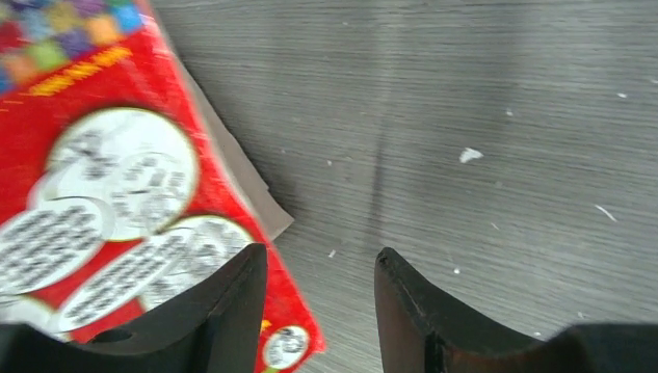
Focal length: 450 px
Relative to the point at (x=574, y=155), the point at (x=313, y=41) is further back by 5.8 centimetres.
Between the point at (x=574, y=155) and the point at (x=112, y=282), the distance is 19.4 centimetres.
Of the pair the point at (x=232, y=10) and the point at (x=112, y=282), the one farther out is the point at (x=232, y=10).
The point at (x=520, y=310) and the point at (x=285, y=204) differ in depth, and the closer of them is the point at (x=520, y=310).
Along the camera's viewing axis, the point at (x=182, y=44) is 31.3 centimetres out.
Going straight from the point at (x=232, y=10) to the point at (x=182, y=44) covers 5.1 centimetres.
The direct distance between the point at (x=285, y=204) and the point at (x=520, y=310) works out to 15.2 centimetres.
